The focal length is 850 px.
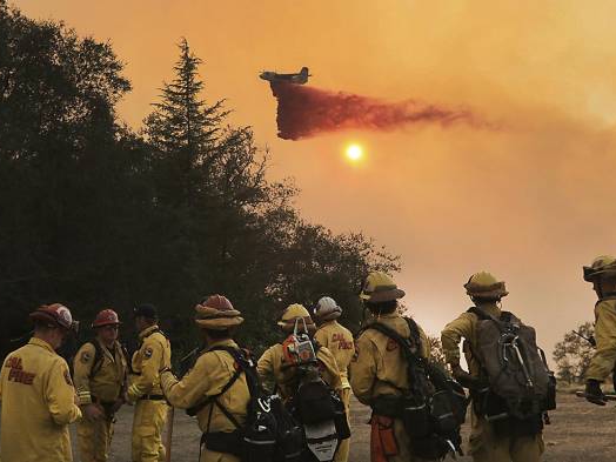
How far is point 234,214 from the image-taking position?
4984 centimetres

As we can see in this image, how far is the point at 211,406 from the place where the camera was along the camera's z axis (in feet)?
24.0

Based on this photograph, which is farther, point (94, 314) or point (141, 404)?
point (94, 314)

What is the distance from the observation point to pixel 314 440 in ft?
28.3

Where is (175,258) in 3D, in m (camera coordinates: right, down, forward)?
(-6.25, 1.28, 40.24)

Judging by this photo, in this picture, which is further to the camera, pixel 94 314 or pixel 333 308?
pixel 94 314

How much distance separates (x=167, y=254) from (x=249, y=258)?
12.3 meters

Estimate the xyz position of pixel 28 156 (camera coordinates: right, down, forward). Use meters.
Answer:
(-11.87, -3.15, 36.28)

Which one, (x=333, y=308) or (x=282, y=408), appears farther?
(x=333, y=308)

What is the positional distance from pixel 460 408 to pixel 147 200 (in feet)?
113

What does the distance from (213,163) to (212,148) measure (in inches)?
37.7

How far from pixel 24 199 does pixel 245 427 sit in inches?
1164

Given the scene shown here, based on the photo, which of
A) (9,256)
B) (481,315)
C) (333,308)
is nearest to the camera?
(481,315)

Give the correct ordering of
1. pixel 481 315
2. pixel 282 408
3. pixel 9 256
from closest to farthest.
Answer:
pixel 282 408 < pixel 481 315 < pixel 9 256

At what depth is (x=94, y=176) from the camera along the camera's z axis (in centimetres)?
3759

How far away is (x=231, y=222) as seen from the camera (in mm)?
49685

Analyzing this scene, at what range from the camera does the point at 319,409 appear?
27.2 feet

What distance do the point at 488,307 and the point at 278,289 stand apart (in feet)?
161

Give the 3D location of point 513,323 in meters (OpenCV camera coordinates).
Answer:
(2.11, 0.96, 8.72)

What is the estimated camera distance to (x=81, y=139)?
127 ft

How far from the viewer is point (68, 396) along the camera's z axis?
25.1ft

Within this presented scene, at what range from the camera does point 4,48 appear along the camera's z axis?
36006 mm

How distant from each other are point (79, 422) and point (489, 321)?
5.97m
